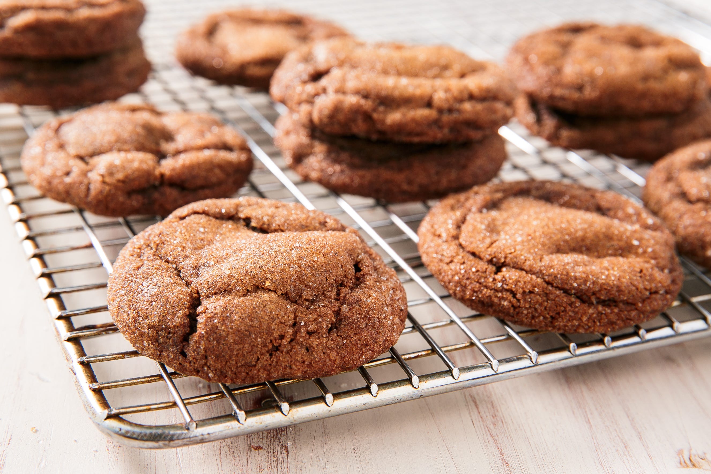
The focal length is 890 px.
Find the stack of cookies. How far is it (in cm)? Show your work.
Position in the image: (391, 119)
Opposite edges: (271, 95), (504, 123)
Size in pixels = √((504 − 271)² + (123 − 95)²) = 235 px
Physical size ≈ 7.6 cm
Distance = focal length × physical size / size in pixels = 890 × 7.6 / 235 = 28.8 cm
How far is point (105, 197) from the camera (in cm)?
26.6
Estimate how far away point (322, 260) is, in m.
0.230
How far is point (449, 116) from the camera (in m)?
0.275
